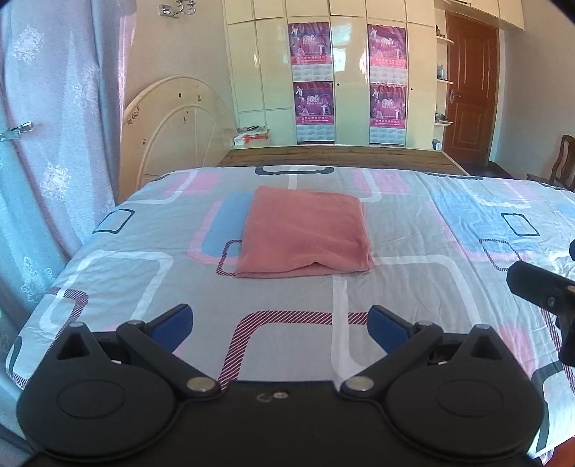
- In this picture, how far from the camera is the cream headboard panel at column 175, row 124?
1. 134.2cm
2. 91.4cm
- 1. 134.2cm
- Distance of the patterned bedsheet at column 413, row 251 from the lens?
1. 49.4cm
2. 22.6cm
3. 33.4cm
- 1. 49.4cm
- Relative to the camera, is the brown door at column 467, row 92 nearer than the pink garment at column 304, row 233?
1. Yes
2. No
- 2. No
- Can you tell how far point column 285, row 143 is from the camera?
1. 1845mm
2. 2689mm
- 2. 2689mm
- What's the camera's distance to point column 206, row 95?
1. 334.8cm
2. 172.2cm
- 2. 172.2cm
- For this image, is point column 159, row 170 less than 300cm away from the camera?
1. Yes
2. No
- 1. Yes
